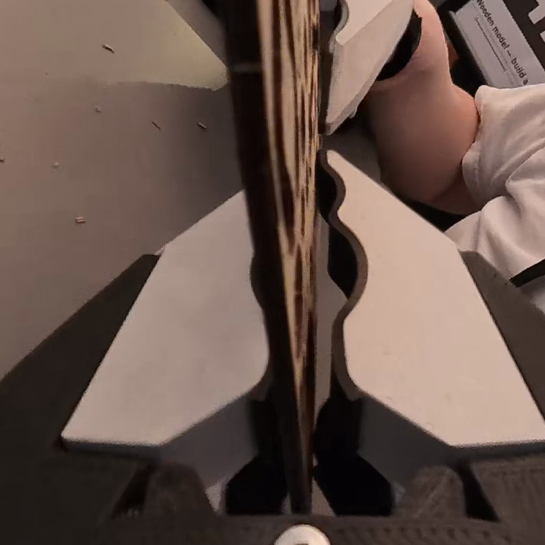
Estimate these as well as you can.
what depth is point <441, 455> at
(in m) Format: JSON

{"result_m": 0.066}

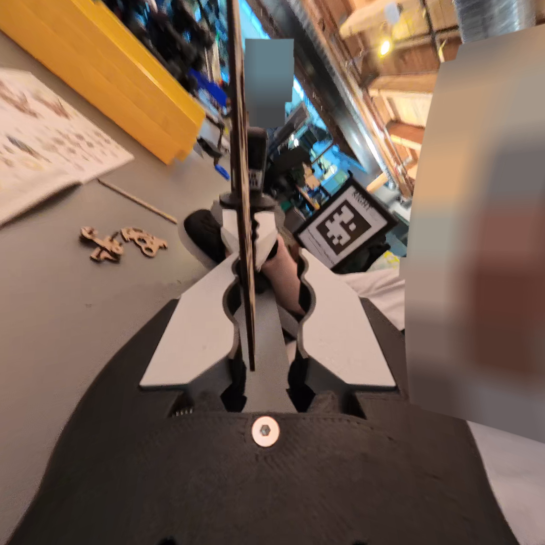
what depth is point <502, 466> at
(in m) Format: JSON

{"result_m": 0.220}

